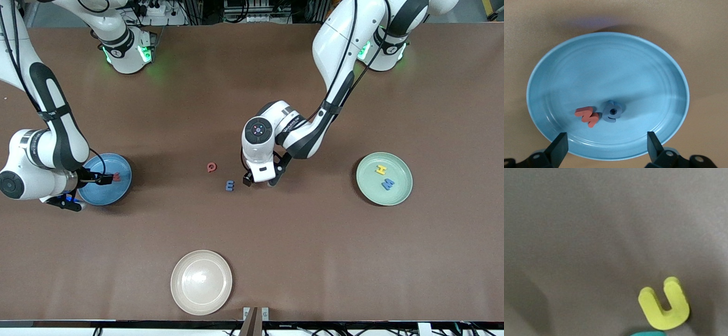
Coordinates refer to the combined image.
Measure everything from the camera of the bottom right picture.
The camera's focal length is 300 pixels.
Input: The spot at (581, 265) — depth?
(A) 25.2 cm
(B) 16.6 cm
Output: (B)
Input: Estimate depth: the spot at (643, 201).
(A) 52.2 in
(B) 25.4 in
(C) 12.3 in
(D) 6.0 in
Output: (D)
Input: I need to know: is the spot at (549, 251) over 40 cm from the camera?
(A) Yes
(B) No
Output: (B)
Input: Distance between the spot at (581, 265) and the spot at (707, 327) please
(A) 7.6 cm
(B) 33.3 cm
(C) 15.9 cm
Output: (A)
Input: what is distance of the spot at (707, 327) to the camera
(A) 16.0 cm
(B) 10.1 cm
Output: (A)
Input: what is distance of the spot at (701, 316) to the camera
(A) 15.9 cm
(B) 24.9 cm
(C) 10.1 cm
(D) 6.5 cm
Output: (A)
